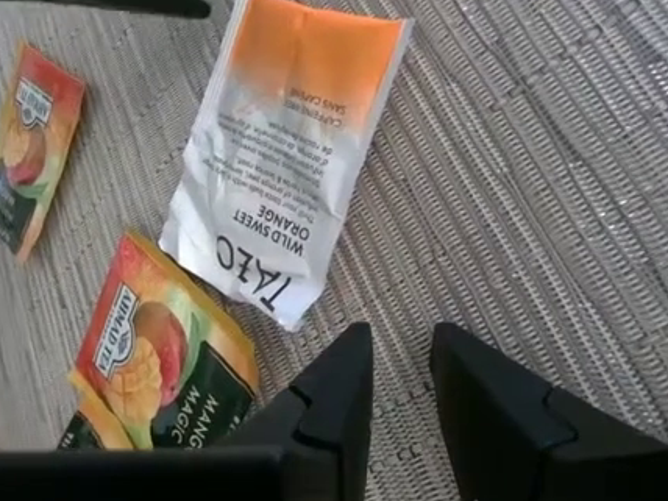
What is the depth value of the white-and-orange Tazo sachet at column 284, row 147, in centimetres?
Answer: 13.3
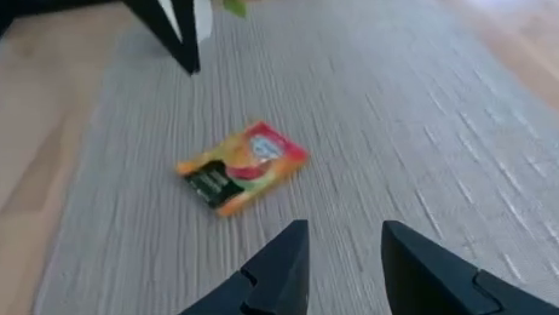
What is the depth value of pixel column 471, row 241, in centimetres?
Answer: 21.8
